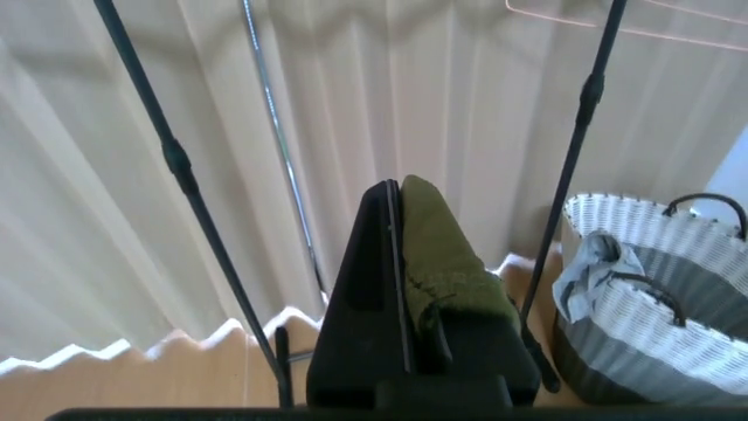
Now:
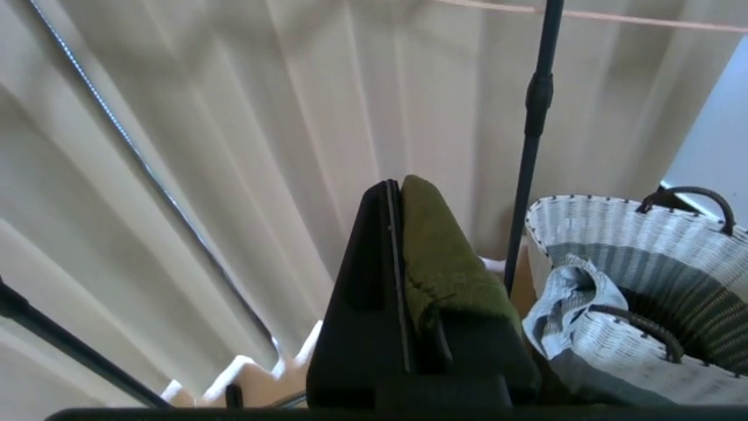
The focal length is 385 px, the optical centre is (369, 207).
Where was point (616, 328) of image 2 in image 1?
[634, 295]
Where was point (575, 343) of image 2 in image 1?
[596, 311]
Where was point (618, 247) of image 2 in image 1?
[643, 248]
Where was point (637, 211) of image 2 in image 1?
[663, 214]
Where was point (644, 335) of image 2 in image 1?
[657, 302]
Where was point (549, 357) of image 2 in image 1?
[572, 320]
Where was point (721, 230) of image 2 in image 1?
[736, 236]
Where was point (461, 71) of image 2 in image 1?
[525, 75]
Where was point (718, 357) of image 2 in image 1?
hidden
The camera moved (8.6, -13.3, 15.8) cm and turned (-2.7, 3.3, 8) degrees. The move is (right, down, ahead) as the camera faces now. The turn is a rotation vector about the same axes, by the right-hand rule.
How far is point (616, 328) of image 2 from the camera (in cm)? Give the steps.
Match in image 1: (634, 295)
Lens distortion: small
With the camera's turn undone = (634, 295) rotated by (2.7, -3.3, -8) degrees = (609, 239)
Disparity in y = 239 − 328 = -89 px
Pixels from centre = 239 − 207 = 32 px
Depth = (focal length × move down − pixels from centre × move ahead) ÷ disparity = (385 × (-13.3) − 32 × 15.8) ÷ (-89) = (-5120.5 − 505.6) ÷ (-89) = -5626.1 ÷ (-89) = 63.2 cm
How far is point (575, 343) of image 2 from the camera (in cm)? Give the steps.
Match in image 1: (596, 311)
Lens distortion: small
With the camera's turn undone = (596, 311) rotated by (2.7, -3.3, -8) degrees = (576, 259)
Disparity in y = 259 − 343 = -84 px
Pixels from centre = 259 − 207 = 52 px
Depth = (focal length × move down − pixels from centre × move ahead) ÷ disparity = (385 × (-13.3) − 52 × 15.8) ÷ (-84) = (-5120.5 − 821.6) ÷ (-84) = -5942.1 ÷ (-84) = 70.7 cm
